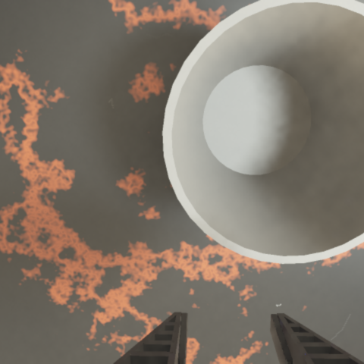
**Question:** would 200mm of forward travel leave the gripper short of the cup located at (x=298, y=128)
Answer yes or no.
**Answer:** No

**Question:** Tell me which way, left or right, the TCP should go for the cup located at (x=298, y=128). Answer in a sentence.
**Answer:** To reach the cup located at (x=298, y=128), the hand has to go right.

